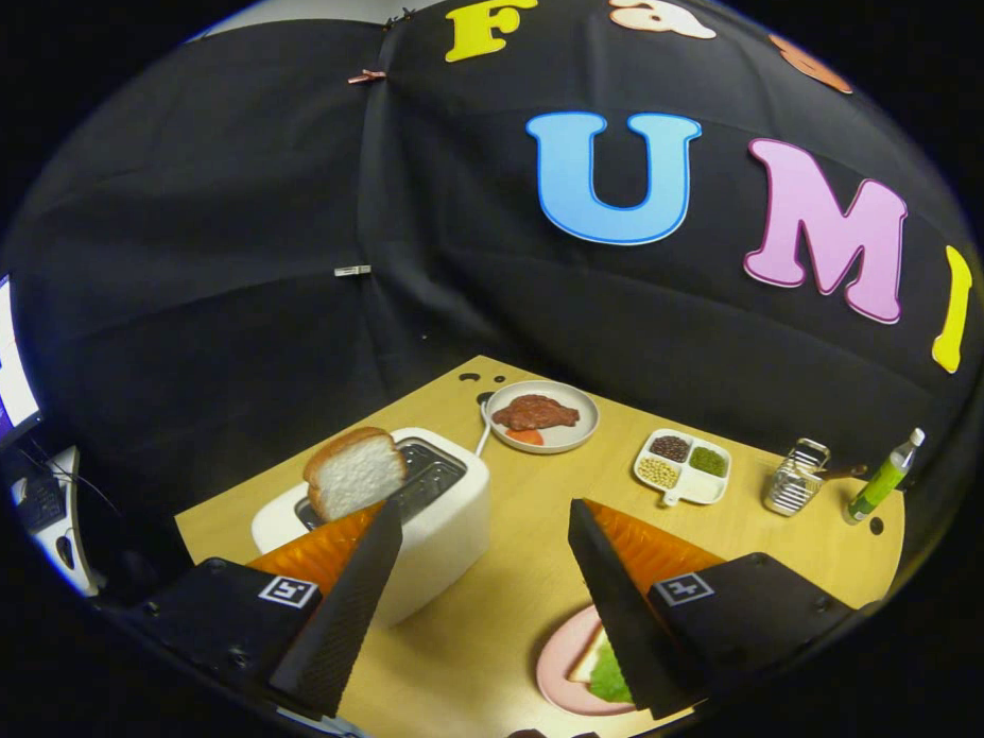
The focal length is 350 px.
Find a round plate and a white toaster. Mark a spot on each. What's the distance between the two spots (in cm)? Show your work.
Round plate: pixel (580, 433), depth ≈ 57.9 cm
White toaster: pixel (443, 526), depth ≈ 24.1 cm
Gap across the image ≈ 18.9 cm
Depth gap = 57.9 - 24.1 = 33.8 cm
Distance = √(gap across the image² + depth gap²) = √(18.9² + 33.8²) = 38.7 cm
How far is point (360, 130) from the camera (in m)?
0.688
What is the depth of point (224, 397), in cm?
67.8
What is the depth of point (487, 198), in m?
0.691
